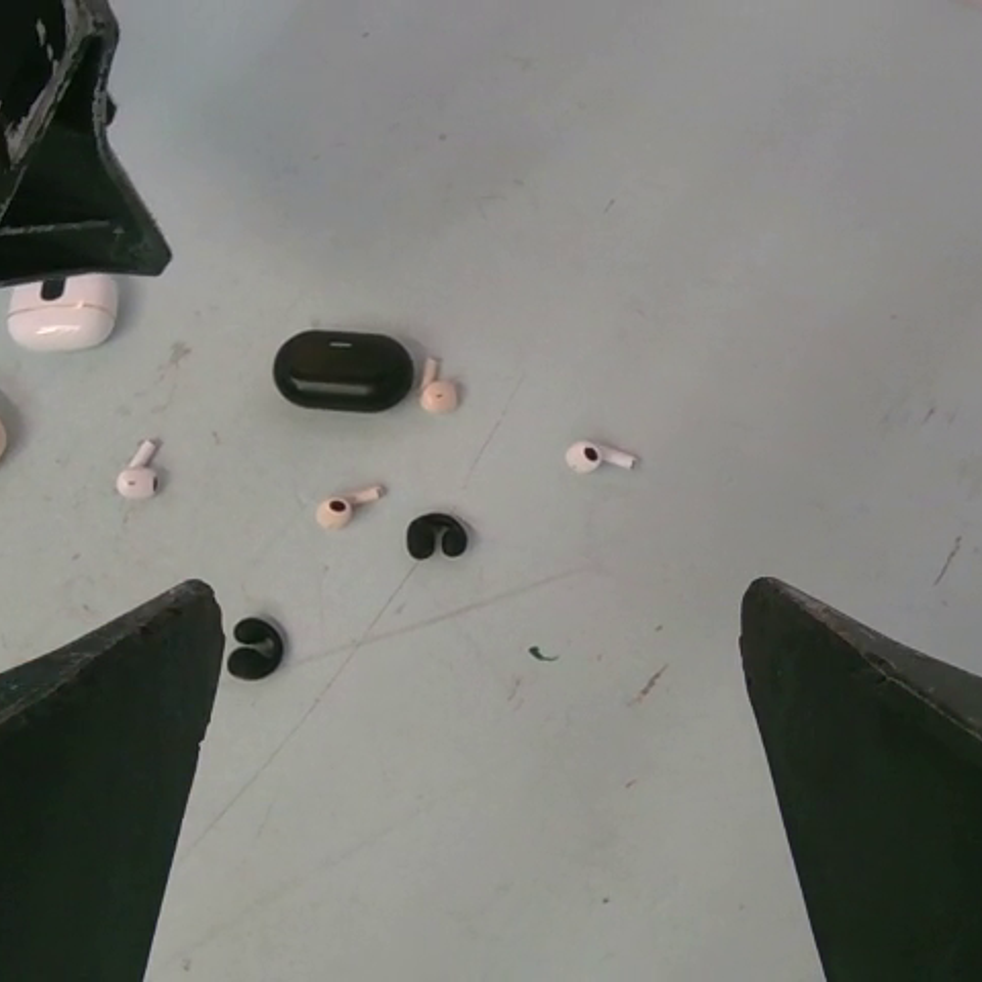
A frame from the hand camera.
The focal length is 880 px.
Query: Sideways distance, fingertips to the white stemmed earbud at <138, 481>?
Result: left 0.158 metres
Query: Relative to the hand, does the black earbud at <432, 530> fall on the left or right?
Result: left
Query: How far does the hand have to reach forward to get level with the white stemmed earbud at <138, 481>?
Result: 0.183 metres
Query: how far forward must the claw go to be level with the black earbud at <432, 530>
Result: 0.153 metres
